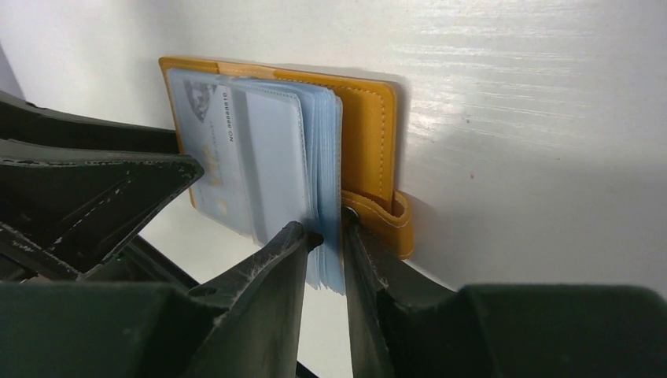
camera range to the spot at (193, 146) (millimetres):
207
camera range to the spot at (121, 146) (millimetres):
206
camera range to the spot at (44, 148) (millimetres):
149
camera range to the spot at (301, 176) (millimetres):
148
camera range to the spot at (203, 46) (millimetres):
181
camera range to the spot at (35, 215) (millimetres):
150
